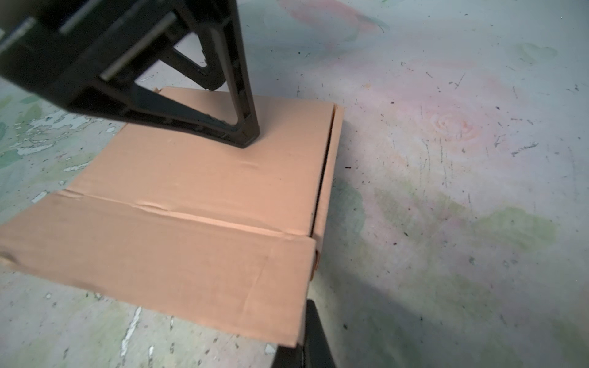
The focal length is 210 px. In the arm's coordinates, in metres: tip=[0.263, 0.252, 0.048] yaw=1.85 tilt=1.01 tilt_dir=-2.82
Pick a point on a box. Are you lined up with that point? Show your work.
Box: pixel (185, 228)
Spot straight below the gripper: (298, 309)
Gap right in the image ≈ -0.052 m
Gap up in the image ≈ 0.029 m
Image right, in the arm's axes = (cos(yaw), sin(yaw)) = (cos(1.85), sin(1.85)) = (-0.276, 0.961)
Image up, in the arm's axes = (-sin(yaw), cos(yaw)) = (-0.961, -0.276)
Move = gap right × image right + gap up × image up = -0.052 × (-0.276, 0.961) + 0.029 × (-0.961, -0.276) = (-0.014, -0.058) m
Target = tip + move = (0.263, 0.252) + (-0.014, -0.058) = (0.249, 0.194) m
Distance to move = √((-0.014)² + (-0.058)²) = 0.060 m
Lined up (within 0.02 m)? 0.060 ≥ 0.02, so no
